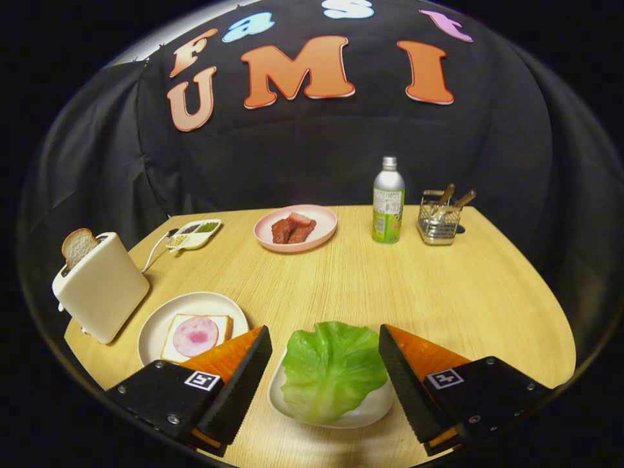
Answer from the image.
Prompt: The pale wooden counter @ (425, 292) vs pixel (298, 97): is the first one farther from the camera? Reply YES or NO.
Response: NO

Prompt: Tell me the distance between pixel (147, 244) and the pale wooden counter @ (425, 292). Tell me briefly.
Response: About 33.2 inches apart.

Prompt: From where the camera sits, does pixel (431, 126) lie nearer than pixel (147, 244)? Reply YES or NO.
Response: YES

